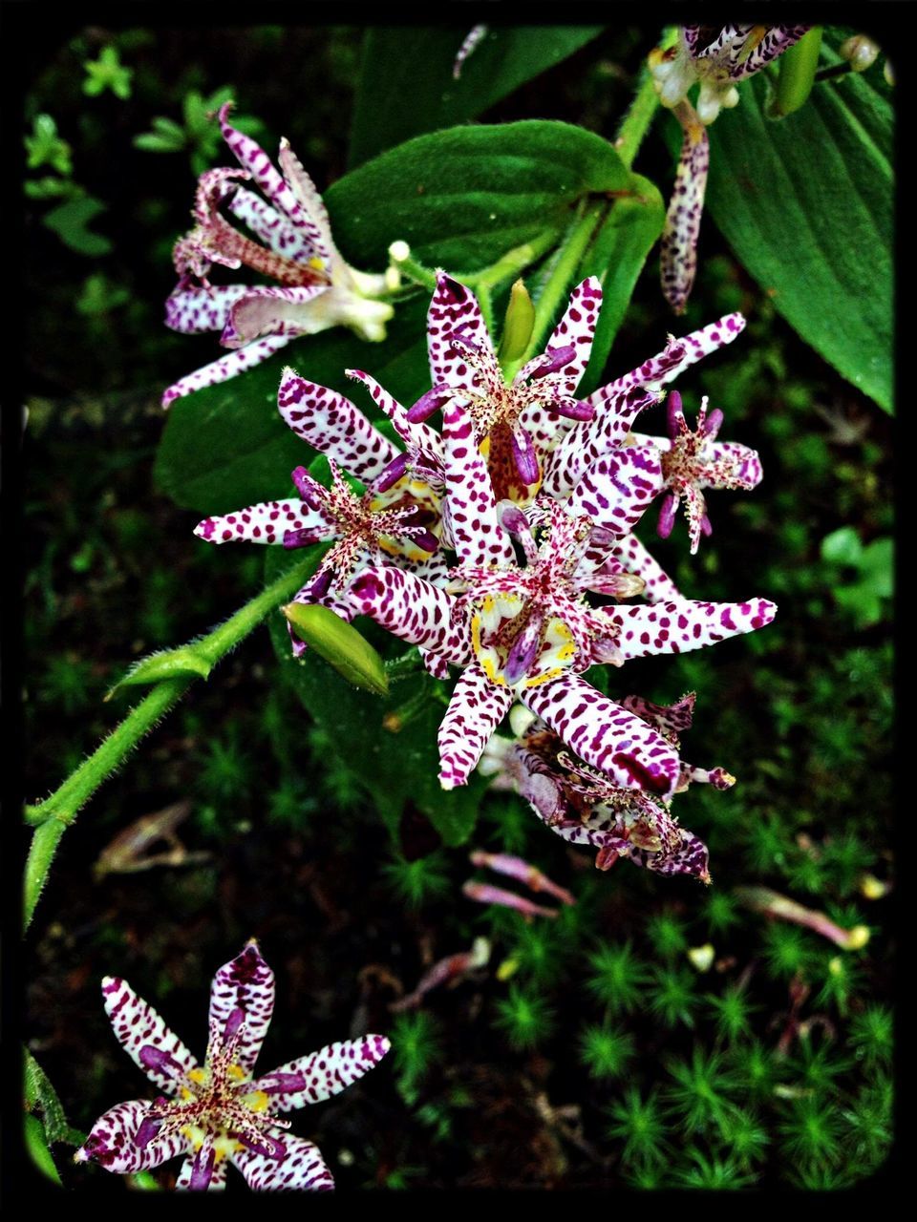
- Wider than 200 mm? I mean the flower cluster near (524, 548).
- nope
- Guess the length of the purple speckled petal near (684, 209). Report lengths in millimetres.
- around 30 mm
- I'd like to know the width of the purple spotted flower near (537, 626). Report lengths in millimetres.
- around 42 mm
